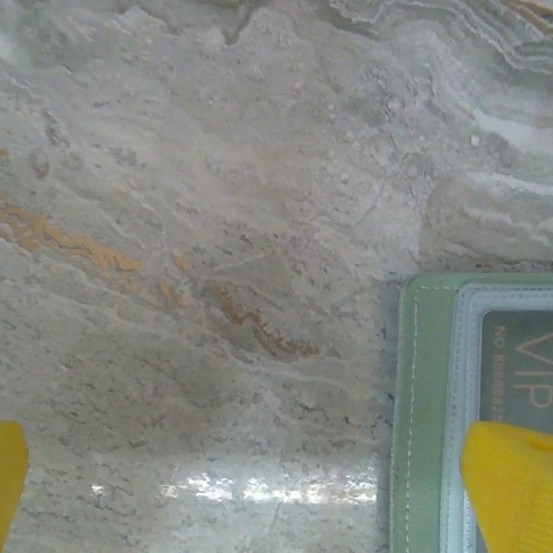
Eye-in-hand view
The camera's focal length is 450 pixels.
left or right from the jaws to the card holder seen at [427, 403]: Right
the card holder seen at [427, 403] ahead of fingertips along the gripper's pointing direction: 0.02 m
